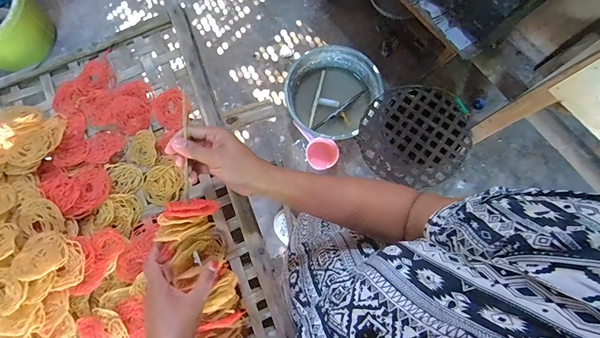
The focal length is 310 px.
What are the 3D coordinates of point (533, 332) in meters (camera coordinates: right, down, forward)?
(0.152, 0.106, 0.202)

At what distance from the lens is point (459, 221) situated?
30.7 cm

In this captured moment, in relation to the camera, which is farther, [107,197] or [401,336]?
[107,197]

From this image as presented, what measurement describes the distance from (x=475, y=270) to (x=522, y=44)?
153.5 cm

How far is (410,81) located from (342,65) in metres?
0.459

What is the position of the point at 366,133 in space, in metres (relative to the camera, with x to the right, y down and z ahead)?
(0.271, -0.143, 1.256)

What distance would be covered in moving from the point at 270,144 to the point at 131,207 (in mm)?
1027

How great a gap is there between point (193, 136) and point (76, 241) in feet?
0.798

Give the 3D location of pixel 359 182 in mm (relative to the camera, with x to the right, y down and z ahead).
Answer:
(80, 18, 419)

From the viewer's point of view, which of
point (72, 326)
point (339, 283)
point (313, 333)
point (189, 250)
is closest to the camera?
point (313, 333)

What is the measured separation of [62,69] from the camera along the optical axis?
0.563 metres

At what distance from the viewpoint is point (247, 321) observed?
18.83 inches

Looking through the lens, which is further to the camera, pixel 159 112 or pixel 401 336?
pixel 159 112

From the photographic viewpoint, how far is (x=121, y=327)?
1.512ft

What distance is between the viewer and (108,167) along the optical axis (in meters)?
0.509

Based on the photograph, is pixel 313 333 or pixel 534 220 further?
pixel 313 333

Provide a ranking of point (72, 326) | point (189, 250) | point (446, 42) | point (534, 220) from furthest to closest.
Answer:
point (446, 42)
point (72, 326)
point (189, 250)
point (534, 220)

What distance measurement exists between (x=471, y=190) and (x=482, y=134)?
1.217ft

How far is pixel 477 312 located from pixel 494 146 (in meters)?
1.415

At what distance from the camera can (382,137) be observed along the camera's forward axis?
122.7cm

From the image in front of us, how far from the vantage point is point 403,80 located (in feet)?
5.643

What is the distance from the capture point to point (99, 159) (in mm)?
514

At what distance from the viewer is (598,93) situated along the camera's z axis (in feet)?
2.262
